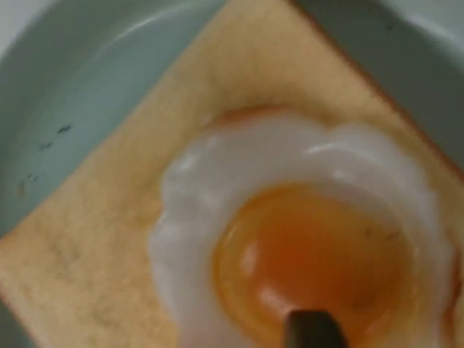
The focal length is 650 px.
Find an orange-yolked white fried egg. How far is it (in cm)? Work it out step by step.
Location: (304, 263)
Opposite edges: (154, 281), (454, 271)
Size in the image = sqrt((454 - 154)**2 + (281 - 271)**2) = 300 px
True size ~ 6.9 cm
Distance from the camera = focal length * true size / size in the image = 650 * 6.9 / 300 = 14.9 cm
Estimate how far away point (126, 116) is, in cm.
18.2
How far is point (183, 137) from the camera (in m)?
0.16
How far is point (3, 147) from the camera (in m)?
0.20
